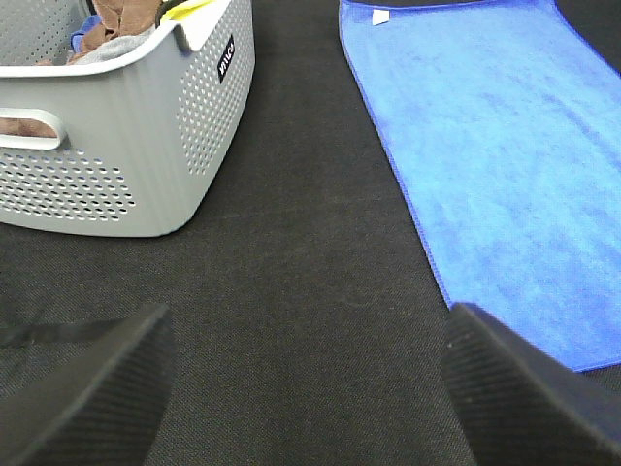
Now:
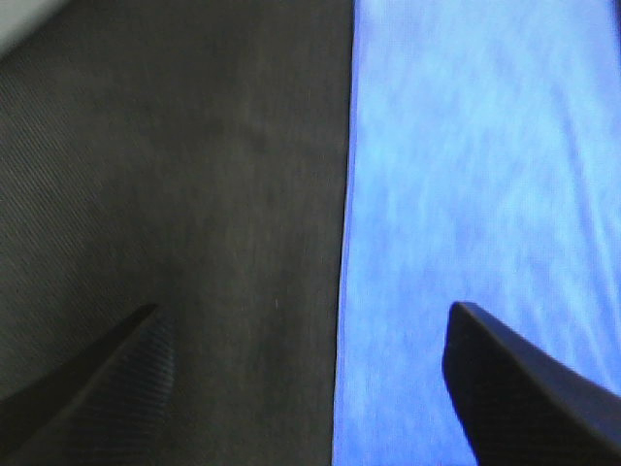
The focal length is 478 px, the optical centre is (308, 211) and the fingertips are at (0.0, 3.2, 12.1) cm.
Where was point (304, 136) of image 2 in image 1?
[369, 196]
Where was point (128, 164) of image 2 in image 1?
[273, 246]
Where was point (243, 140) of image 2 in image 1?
[332, 211]
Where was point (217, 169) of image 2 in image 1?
[323, 231]
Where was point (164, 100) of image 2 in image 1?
[281, 210]
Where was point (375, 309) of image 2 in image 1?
[465, 277]
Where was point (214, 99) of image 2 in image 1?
[308, 198]
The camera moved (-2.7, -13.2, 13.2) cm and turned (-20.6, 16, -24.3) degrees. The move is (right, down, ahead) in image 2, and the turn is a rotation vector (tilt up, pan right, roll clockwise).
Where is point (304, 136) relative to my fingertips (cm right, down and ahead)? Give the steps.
Match in image 1: (369, 196)
Lens distortion: small
Without the rotation = (369, 196) rotated by (20.6, -16, 24.3) degrees = (276, 18)
Shift in y = 18 - 136 = -118 px
Pixels from centre = 18 - 211 = -193 px
Depth = (focal length · move down - pixels from centre · move ahead) / shift = (478 · (-13.2) - (-193) · 13.2) / (-118) = (-6309.6 - (-2547.6)) / (-118) = -3762 / (-118) = 31.9 cm
Right of the camera = (x - centre x) · depth / focal length = (304 - 308) · 31.9 / 478 = -0.3 cm
Down from the camera = (y - centre y) · depth / focal length = (136 - 211) · 31.9 / 478 = -5.0 cm
From the fingertips = (right, down, depth) - fingertips = (-0.3, -5.0, 31.9) - (0.0, 3.2, 12.1) = (-0.3, -8.2, 19.8) cm
Between the fingers? no
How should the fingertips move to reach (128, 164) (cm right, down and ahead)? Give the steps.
Match in image 1: (273, 246)
Lens distortion: small
Without the rotation = (273, 246) rotated by (20.6, -16, 24.3) degrees = (156, 20)
Shift in y = 20 - 164 = -144 px
Pixels from centre = 20 - 211 = -191 px
Depth = (focal length · move down - pixels from centre · move ahead) / shift = (478 · (-13.2) - (-191) · 13.2) / (-144) = (-6309.6 - (-2521.2)) / (-144) = -3788.4 / (-144) = 26.3 cm
Right of the camera = (x - centre x) · depth / focal length = (128 - 308) · 26.3 / 478 = -9.9 cm
Down from the camera = (y - centre y) · depth / focal length = (164 - 211) · 26.3 / 478 = -2.6 cm
From the fingertips = (right, down, depth) - fingertips = (-9.9, -2.6, 26.3) - (0.0, 3.2, 12.1) = (-9.9, -5.8, 14.2) cm
Between the fingers? no
